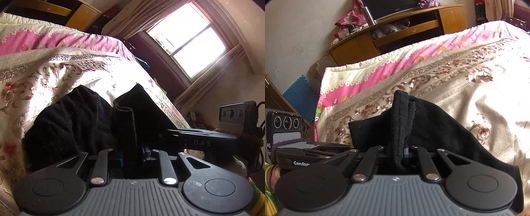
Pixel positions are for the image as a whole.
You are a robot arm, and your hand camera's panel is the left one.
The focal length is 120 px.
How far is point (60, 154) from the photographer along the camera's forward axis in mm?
130

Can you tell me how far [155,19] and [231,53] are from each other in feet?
5.426

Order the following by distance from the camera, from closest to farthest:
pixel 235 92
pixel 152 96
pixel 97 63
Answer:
pixel 97 63
pixel 152 96
pixel 235 92

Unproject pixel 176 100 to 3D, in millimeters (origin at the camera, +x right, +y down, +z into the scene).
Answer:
(778, -267, 2146)

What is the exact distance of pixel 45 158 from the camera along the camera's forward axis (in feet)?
0.394

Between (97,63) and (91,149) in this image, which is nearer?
(91,149)

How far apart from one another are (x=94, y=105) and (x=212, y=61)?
2678 mm

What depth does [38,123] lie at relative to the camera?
13.0cm

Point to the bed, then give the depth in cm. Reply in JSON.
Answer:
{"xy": [41, 78], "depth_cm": 19.9}

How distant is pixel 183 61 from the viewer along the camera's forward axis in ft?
7.256

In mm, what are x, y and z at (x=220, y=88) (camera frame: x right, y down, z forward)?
(1741, -526, 1985)

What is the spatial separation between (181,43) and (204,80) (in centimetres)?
87.6

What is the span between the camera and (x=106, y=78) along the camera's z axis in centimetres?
42.6

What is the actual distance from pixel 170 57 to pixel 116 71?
1.927 m

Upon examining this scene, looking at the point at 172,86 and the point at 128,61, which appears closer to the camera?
the point at 128,61

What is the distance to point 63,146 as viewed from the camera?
0.454 feet

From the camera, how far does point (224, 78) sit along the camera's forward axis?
1.915 metres

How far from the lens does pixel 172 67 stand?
213.1 centimetres
